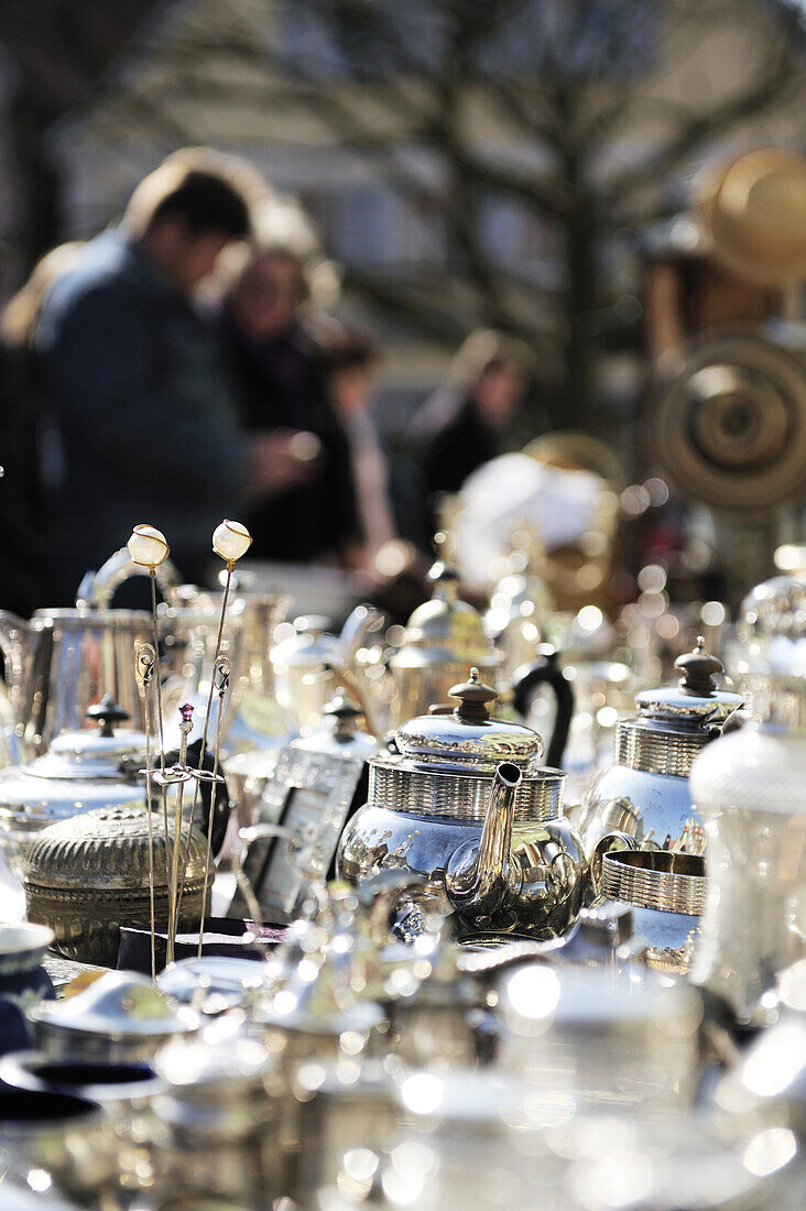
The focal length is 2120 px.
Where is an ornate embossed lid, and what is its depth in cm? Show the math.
Pixel: (107, 851)
Endpoints: (24, 859), (206, 849)
Apparent size = sqrt((206 - 24)^2 + (859 - 849)^2) = 182 px
Real size: about 11.1 cm
Depth = focal length * real size / apparent size = 2120 * 11.1 / 182 = 129.3 cm
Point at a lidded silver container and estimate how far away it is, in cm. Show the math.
Pixel: (659, 765)
Endpoints: (596, 880), (711, 656)
Apparent size = sqrt((711 - 596)^2 + (880 - 656)^2) = 252 px
Real size: about 15.6 cm
Depth = focal length * real size / apparent size = 2120 * 15.6 / 252 = 131.2 cm
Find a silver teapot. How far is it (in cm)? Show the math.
Pixel: (470, 821)
Endpoints: (395, 737), (567, 928)
Apparent size = sqrt((567 - 395)^2 + (928 - 737)^2) = 257 px
Real size: about 15.2 cm
Depth = focal length * real size / apparent size = 2120 * 15.2 / 257 = 125.4 cm
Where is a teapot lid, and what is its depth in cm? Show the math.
Pixel: (468, 735)
Endpoints: (396, 733), (540, 738)
Apparent size = sqrt((540 - 396)^2 + (738 - 733)^2) = 144 px
Real size: about 8.5 cm
Depth = focal length * real size / apparent size = 2120 * 8.5 / 144 = 125.1 cm
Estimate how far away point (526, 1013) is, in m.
0.940
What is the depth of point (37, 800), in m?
1.382
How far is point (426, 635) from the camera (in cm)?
173.0
